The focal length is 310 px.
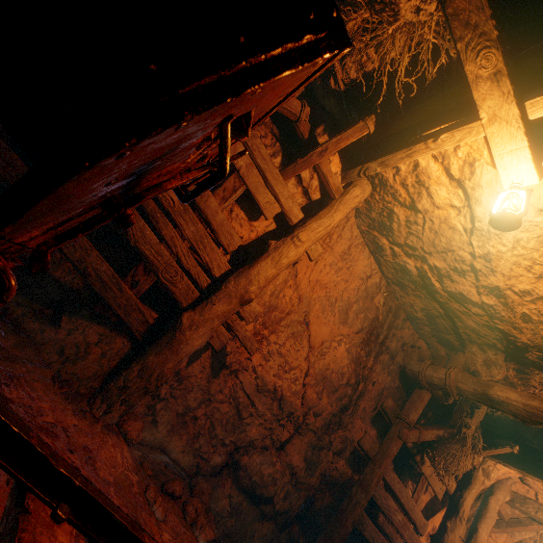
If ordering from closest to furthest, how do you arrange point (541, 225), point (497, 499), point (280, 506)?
point (541, 225), point (280, 506), point (497, 499)

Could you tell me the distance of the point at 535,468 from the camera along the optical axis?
5.51 metres

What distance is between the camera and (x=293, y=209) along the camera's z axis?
415 centimetres

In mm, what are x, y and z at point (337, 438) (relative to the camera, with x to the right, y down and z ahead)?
(1098, 2758, 5117)

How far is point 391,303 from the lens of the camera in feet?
19.0

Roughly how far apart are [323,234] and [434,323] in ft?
9.73

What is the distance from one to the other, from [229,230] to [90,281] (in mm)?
1532

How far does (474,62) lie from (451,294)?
3.19m

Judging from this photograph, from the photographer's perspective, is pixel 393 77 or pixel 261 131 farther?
pixel 261 131

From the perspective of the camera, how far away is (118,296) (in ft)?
10.2

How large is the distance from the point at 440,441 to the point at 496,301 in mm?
3078

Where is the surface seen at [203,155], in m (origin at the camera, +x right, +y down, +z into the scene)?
(-0.27, -0.47, 1.25)

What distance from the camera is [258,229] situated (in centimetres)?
417

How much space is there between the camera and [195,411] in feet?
13.3

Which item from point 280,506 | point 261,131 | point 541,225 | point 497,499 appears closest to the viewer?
point 541,225

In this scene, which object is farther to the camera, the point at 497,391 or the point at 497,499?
the point at 497,499

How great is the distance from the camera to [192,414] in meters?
4.03

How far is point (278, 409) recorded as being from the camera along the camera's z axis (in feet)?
14.9

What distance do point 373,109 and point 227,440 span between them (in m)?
4.81

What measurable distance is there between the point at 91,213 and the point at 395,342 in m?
5.89

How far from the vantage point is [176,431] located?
3938mm

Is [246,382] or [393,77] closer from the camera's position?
[393,77]

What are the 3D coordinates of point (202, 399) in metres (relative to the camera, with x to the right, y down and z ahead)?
(-0.90, 1.67, 4.10)
